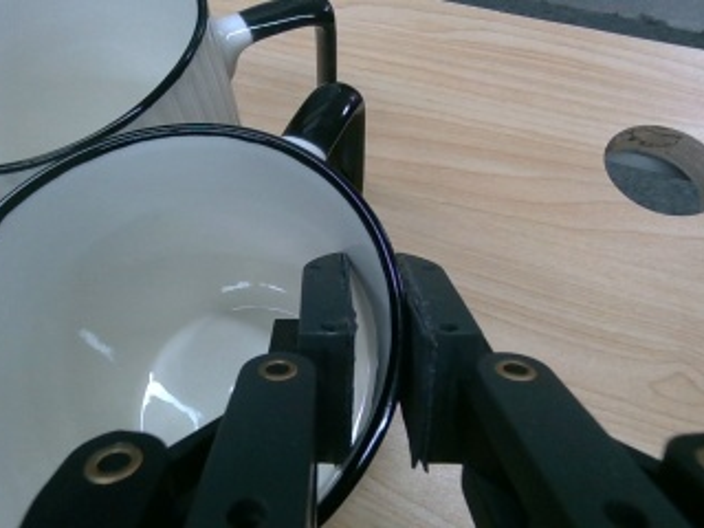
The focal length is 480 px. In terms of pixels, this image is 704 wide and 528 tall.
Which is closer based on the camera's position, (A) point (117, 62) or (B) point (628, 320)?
(A) point (117, 62)

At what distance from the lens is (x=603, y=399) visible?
17.0 cm

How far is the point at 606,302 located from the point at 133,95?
18.6 centimetres

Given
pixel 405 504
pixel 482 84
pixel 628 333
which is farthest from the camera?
pixel 482 84

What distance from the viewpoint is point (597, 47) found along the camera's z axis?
25.2 cm

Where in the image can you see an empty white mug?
(137, 320)

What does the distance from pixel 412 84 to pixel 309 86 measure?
0.052 metres

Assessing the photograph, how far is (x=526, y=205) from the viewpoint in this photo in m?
0.207

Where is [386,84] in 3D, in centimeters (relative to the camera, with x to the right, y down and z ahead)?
(1.7, -9.0, 24.1)

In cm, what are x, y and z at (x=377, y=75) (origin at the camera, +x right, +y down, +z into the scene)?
(1.3, -9.6, 24.3)

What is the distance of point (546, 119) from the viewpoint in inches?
9.02

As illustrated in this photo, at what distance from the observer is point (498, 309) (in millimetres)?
185

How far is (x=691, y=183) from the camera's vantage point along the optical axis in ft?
0.706

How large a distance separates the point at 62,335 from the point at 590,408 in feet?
0.536

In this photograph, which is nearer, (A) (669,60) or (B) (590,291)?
(B) (590,291)

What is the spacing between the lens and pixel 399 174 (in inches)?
8.46

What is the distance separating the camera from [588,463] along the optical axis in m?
0.052

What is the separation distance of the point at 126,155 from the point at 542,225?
0.168m
